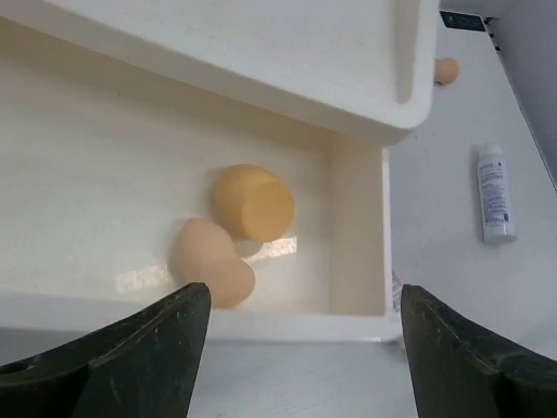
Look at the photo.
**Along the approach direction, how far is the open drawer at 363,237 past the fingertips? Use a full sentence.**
The approach-axis offset between the TCP and the open drawer at 363,237 is 3.6in.

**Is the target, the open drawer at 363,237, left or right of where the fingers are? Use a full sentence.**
The side of the gripper that the open drawer at 363,237 is on is the right.

